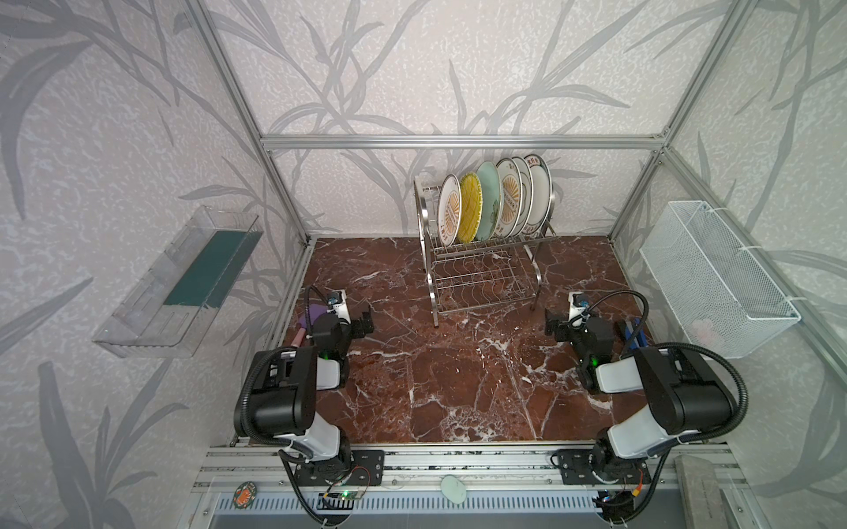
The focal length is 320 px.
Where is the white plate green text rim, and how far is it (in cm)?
(541, 201), 79.5 cm
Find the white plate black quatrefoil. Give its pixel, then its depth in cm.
(522, 165), 75.3 cm
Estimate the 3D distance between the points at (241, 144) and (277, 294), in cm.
48.1
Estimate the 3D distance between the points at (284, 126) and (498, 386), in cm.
95.7
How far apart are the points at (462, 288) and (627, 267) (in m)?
0.648
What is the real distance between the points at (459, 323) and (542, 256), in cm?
42.5
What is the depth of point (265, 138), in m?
0.959
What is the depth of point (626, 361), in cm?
60.6
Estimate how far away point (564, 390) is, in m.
0.873
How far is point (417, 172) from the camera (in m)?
1.072
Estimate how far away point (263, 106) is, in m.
0.900
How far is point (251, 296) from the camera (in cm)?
96.0
